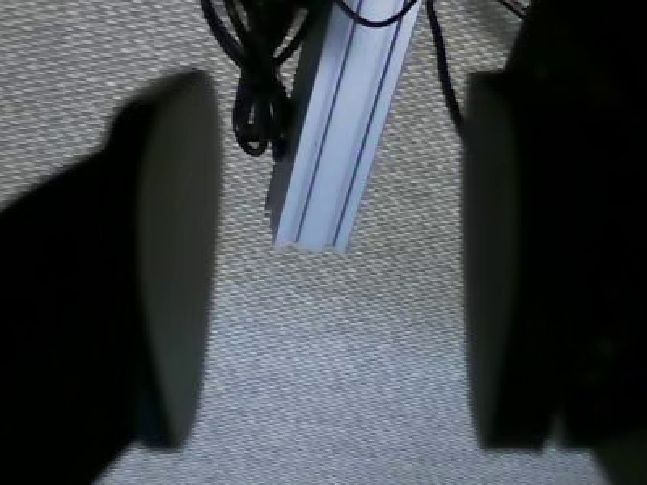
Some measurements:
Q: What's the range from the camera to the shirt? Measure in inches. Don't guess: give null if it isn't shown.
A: null
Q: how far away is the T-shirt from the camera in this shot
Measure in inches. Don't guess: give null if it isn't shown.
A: null
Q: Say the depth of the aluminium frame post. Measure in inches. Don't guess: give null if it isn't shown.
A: 21.6 inches
